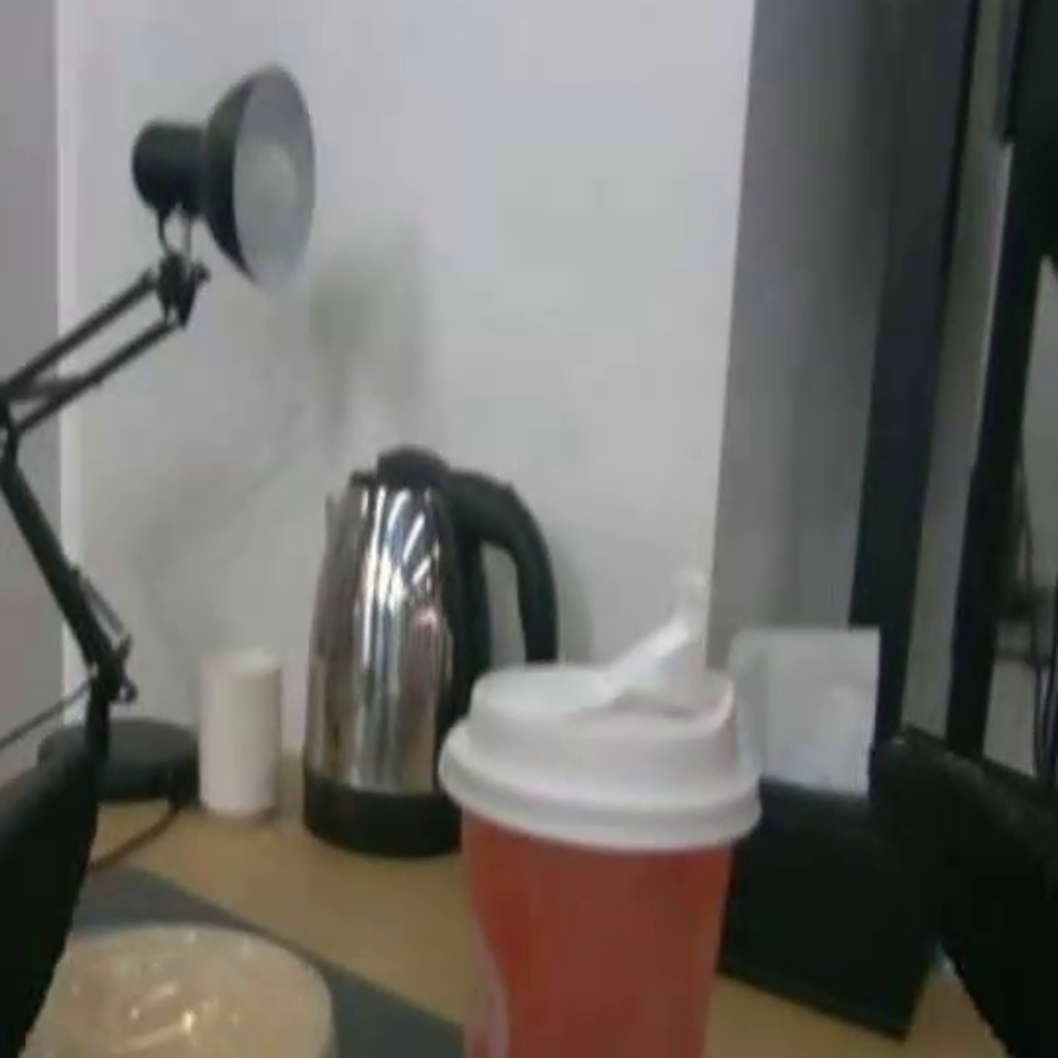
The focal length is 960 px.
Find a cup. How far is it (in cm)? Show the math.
Location: (242, 736)
Endpoints: (199, 733), (280, 733)
Span in the image = 280 - 199 = 81 px
Real span ≈ 7.0 cm
Distance = focal length · real span / span in the image = 960 · 7.0 / 81 = 83.0 cm
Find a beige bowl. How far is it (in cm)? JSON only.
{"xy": [177, 1051], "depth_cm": 42.4}
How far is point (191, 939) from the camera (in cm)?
45.2
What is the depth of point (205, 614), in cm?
111.1
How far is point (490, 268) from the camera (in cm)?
81.5
